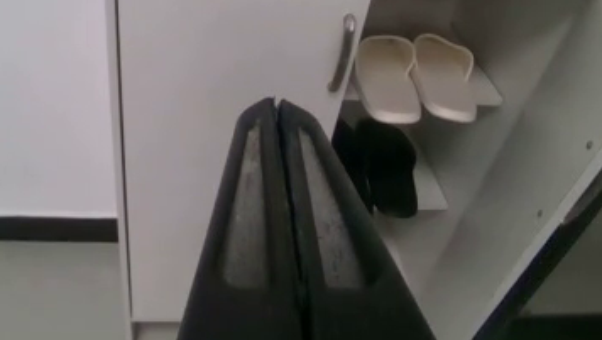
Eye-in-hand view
Operator: How much is the distance from the point at column 487, row 7 to the point at column 244, row 76 in millimeters? No need to be exact. Don't use digits.
Robot: three hundred thirty-seven millimetres
Operator: Could you check if the point at column 32, row 136 is closer to the camera than 300 millimetres?
Robot: no
Operator: Give the depth of the point at column 487, row 7 relative to the camera. (in millimeters) No need to be exact. Don't use digits.
Robot: six hundred fifty-three millimetres
Operator: Looking at this photo, what's the depth of the point at column 462, row 163 in millimeters? No need to be exact. Don't use digits.
Robot: seven hundred one millimetres
